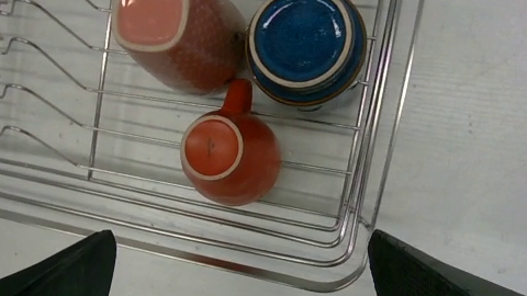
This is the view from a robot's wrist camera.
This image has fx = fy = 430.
Suppose the pink cup at column 176, row 25 is to be moved into the blue cup at column 307, row 38's column of the photo. Is the needed shift toward the right? yes
Suppose the image is cut down the middle and the two halves trade places. Would the pink cup at column 176, row 25 then sit in the left-hand half? no
